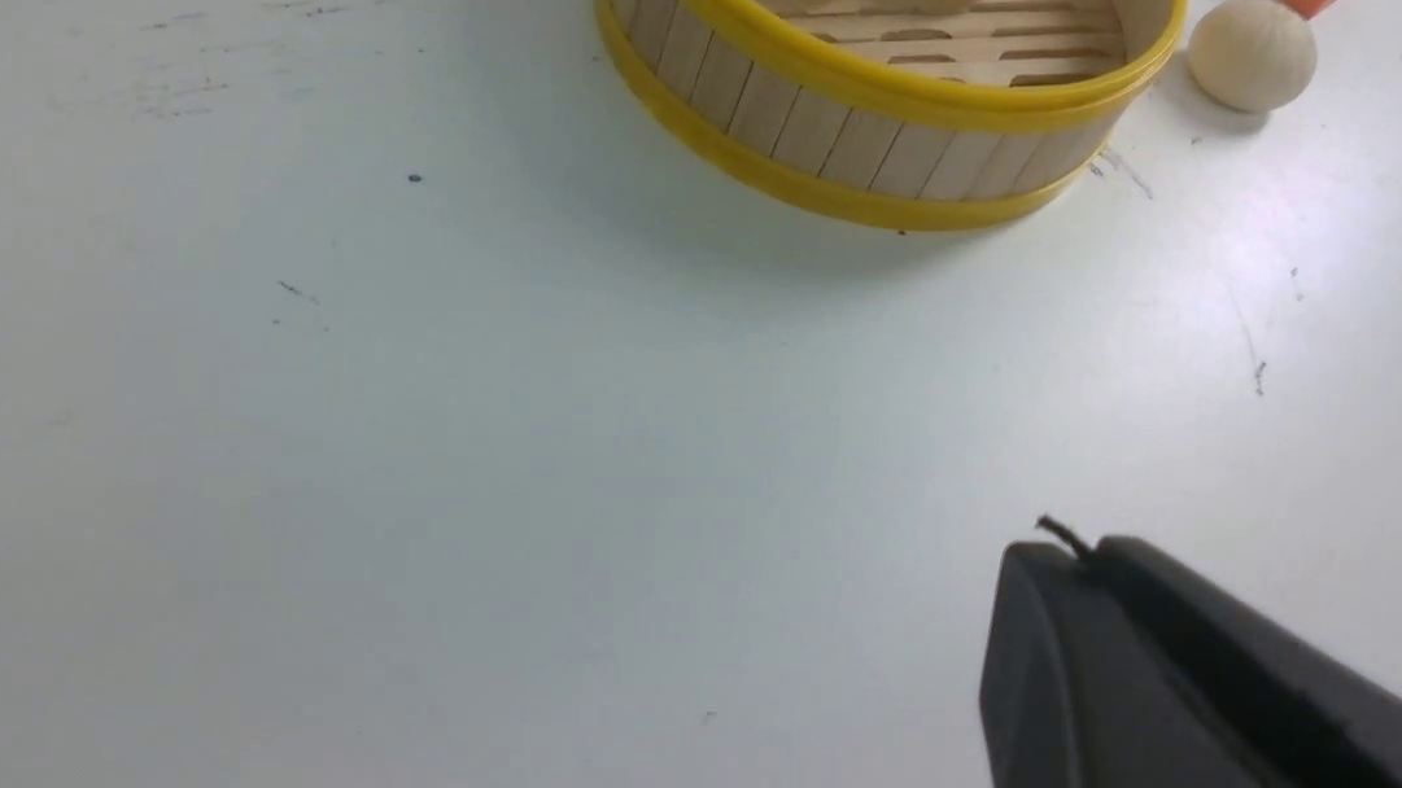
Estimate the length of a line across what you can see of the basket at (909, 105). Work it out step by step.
Actual size ≈ 20.8 cm
Edge pixels: (606, 42), (1176, 42)
Size in the image = 1176 - 606 = 570 px
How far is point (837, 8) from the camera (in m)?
0.450
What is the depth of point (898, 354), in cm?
39.8
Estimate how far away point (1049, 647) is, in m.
0.097
